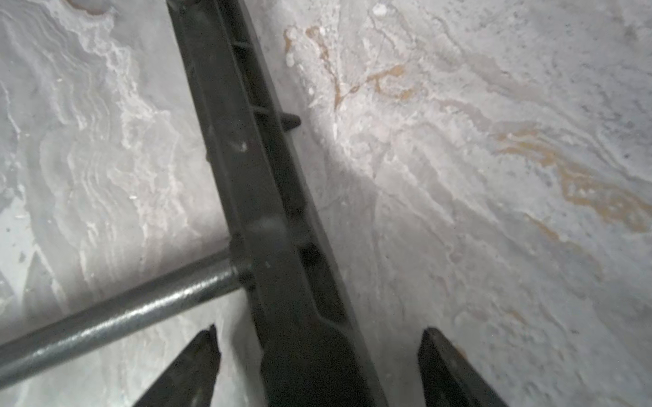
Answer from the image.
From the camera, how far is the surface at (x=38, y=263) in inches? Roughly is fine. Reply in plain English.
I'd estimate 5 inches.

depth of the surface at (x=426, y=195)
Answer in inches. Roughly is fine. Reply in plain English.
That's 4 inches.

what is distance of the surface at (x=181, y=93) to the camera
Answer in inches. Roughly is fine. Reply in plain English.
5 inches from the camera.

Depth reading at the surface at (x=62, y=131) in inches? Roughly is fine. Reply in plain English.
5 inches.

